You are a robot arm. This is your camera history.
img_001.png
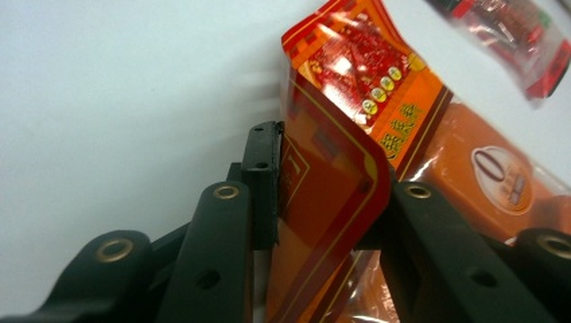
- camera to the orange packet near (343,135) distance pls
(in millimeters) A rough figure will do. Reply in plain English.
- The z-distance from the camera to the orange packet near (343,135) is 75 millimetres.
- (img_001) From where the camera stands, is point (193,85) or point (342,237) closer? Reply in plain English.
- Depth-wise, of point (193,85) and point (342,237), the nearer is point (342,237).
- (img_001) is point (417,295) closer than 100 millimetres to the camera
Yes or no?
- Yes
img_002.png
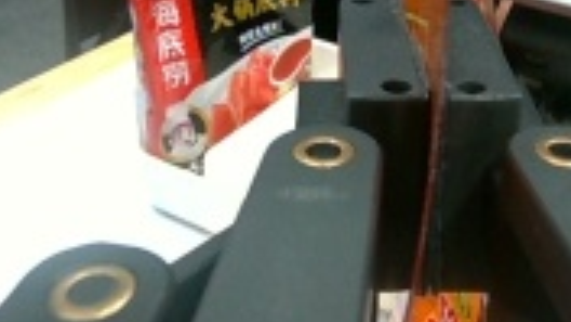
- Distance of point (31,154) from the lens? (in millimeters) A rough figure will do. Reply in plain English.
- The depth of point (31,154) is 555 millimetres.
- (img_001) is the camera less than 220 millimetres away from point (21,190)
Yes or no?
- Yes
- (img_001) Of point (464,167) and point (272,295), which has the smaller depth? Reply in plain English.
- For point (464,167) versus point (272,295), closer to the camera is point (272,295).
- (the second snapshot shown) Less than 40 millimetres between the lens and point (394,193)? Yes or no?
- No
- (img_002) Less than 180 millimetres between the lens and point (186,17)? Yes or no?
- No
